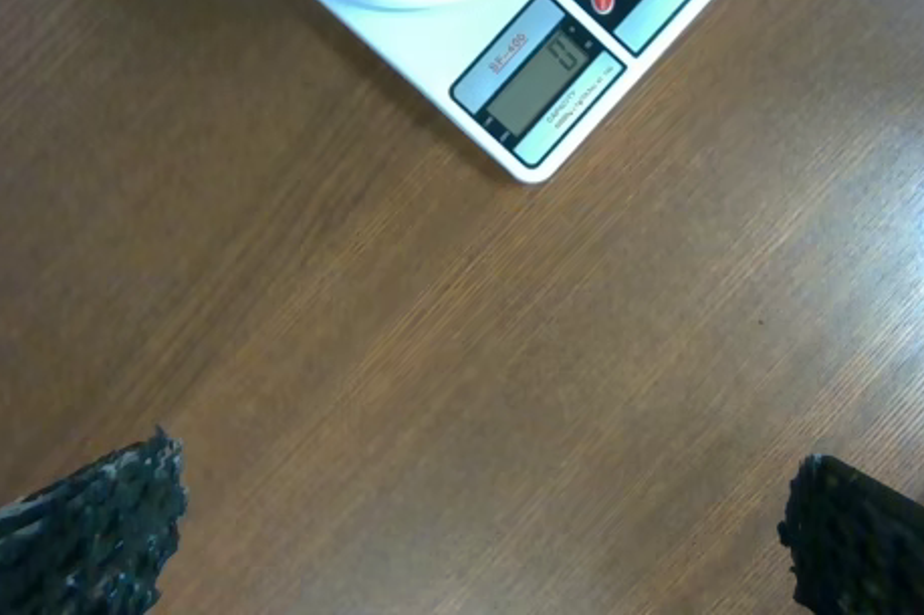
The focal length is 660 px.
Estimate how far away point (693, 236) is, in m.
0.32
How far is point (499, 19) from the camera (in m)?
0.31
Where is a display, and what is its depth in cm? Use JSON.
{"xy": [559, 61], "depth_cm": 31.0}
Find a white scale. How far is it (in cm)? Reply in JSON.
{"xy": [523, 33], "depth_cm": 30.8}
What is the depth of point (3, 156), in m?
0.34
